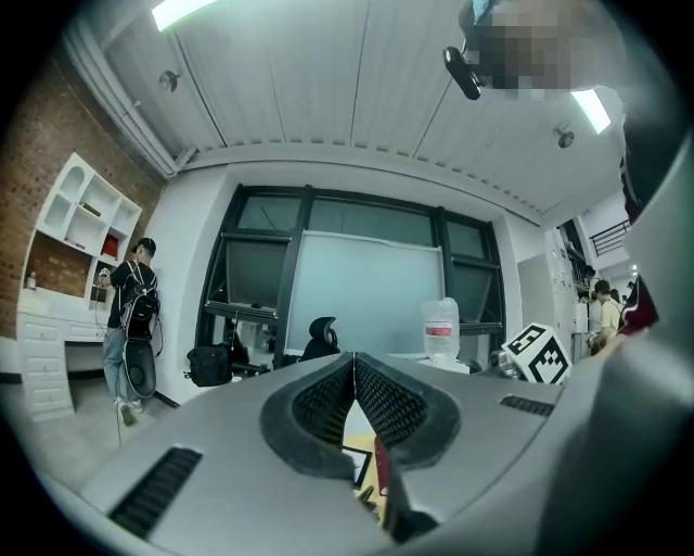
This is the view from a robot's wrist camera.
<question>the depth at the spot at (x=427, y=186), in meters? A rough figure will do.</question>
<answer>Roughly 1.62 meters from the viewpoint.</answer>
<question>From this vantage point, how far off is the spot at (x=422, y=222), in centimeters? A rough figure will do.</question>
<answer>Depth: 200 centimeters.</answer>
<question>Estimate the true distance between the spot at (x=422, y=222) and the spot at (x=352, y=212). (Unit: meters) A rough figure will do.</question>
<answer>Looks like 0.93 meters.</answer>
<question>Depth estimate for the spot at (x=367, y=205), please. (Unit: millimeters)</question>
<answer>The camera is 1957 millimeters from the spot at (x=367, y=205).</answer>
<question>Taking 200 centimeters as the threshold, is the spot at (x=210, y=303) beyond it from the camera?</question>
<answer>no</answer>
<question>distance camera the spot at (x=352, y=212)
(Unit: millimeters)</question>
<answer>Around 1917 millimeters.</answer>
